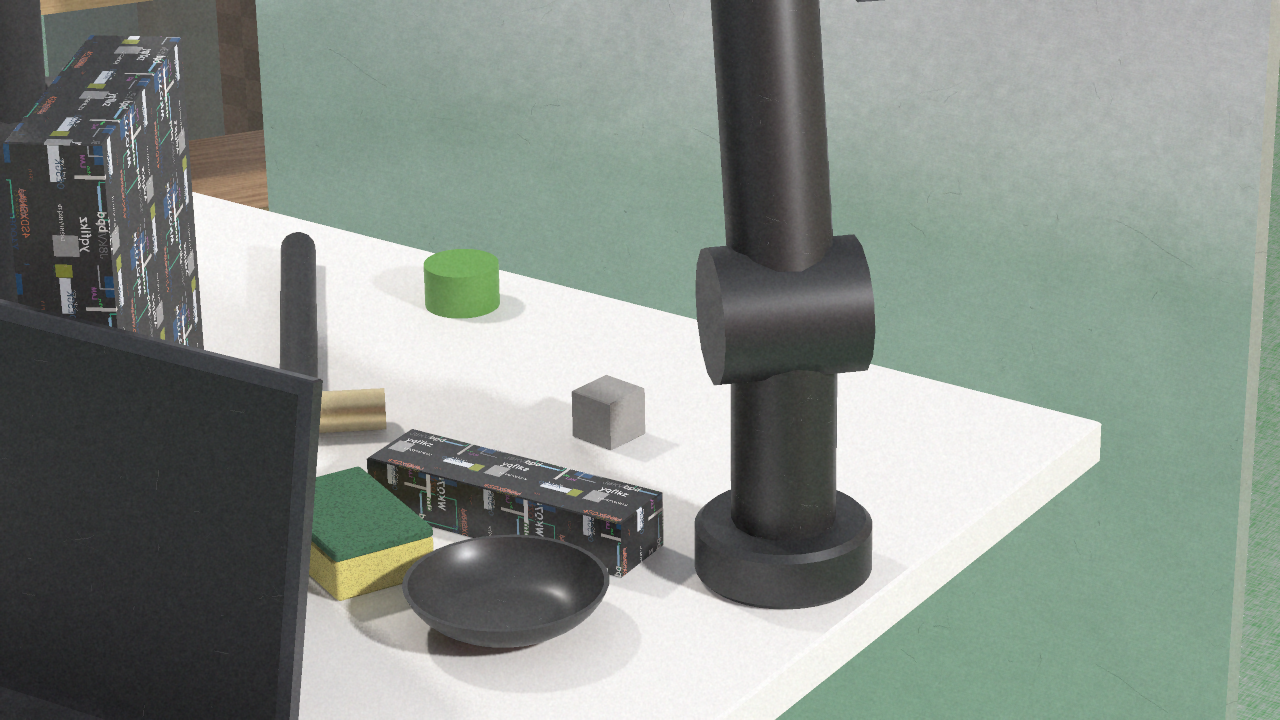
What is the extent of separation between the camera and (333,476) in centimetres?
203.0

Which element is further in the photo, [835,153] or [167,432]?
[835,153]

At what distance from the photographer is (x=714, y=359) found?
6.244ft

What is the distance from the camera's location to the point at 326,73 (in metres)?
2.714

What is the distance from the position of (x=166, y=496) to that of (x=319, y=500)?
24.6cm

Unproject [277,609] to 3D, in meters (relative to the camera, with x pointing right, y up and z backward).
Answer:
(-0.186, -0.128, -1.735)

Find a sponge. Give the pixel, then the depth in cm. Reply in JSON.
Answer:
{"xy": [362, 535], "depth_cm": 195.8}

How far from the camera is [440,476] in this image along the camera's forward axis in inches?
79.48

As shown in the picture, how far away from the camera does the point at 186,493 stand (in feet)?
5.754

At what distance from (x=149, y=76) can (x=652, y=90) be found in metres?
0.705

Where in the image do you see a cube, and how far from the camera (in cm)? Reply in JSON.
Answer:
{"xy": [608, 412], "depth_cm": 212.0}

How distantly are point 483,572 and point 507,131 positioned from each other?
732 millimetres

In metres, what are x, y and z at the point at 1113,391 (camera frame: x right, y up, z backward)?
(0.335, -0.022, -2.391)

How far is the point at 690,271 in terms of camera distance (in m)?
2.572

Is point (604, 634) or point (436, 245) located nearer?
point (604, 634)

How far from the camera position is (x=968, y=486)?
207.7 cm

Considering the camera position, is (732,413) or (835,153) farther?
(835,153)

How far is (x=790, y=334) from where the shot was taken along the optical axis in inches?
73.79

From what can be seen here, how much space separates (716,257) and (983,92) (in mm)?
538
